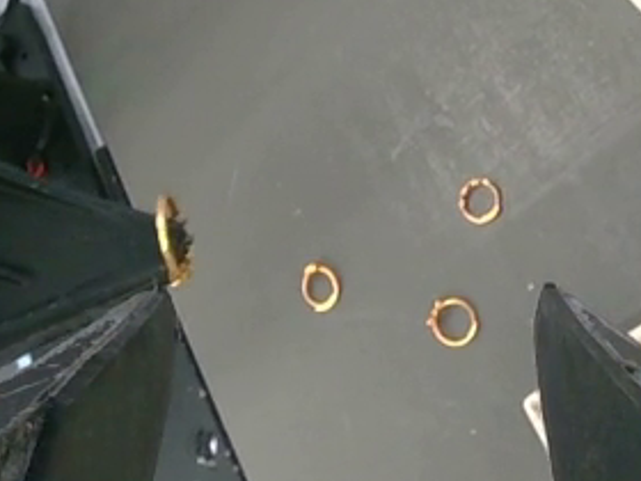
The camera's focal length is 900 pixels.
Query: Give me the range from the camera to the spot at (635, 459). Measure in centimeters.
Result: It's 9.7 centimeters away.
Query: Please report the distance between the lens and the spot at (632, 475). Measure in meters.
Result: Close to 0.097 meters.
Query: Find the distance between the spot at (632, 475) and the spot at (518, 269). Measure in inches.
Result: Approximately 13.0 inches.
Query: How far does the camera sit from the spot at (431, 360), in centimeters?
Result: Close to 44.2 centimeters.
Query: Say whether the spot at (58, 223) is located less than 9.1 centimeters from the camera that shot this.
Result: no
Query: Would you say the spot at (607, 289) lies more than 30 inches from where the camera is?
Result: no
